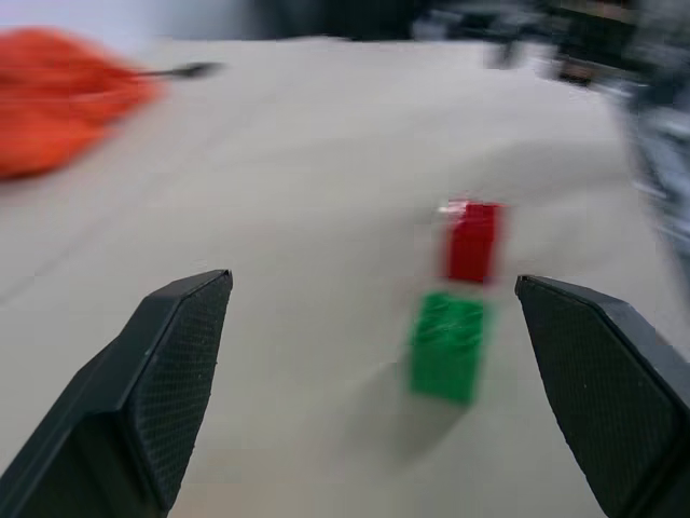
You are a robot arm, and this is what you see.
Which way does the red cube at 472,220 travel if it's shoved outward, away from the photo's middle, left or right? Answer: right
Is the pixel column number of the red cube at 472,220 lower than that of the image's centre column? Answer: no
